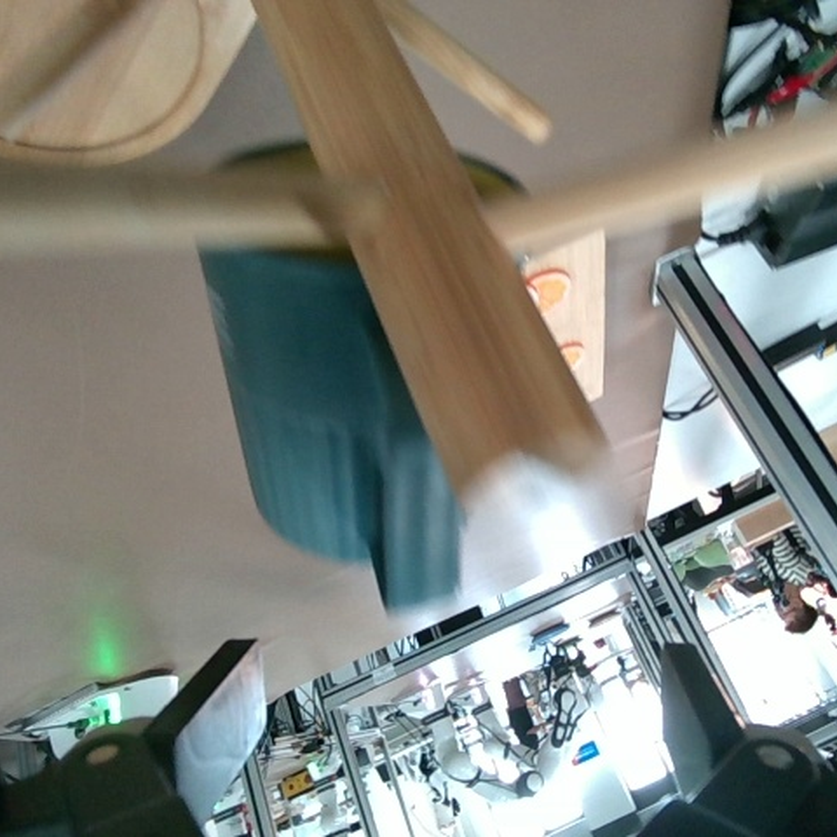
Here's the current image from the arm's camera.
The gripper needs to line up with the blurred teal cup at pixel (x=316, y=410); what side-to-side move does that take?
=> With respect to the gripper tips, the lateral displacement of the blurred teal cup at pixel (x=316, y=410) is 28 millimetres to the left.
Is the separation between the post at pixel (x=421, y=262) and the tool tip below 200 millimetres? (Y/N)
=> Y.
